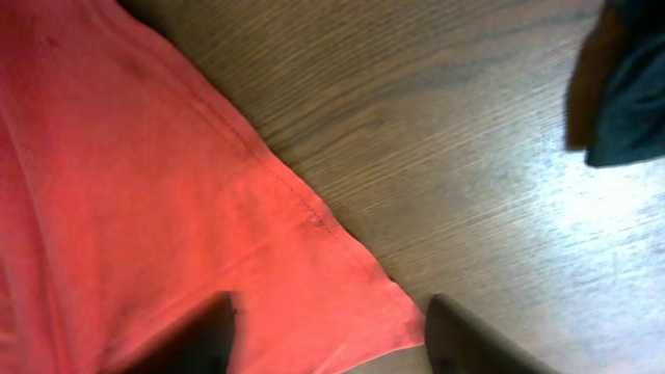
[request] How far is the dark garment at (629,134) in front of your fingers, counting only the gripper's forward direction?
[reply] 0.074m
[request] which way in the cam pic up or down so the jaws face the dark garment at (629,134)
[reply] up
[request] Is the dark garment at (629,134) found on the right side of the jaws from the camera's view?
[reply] yes
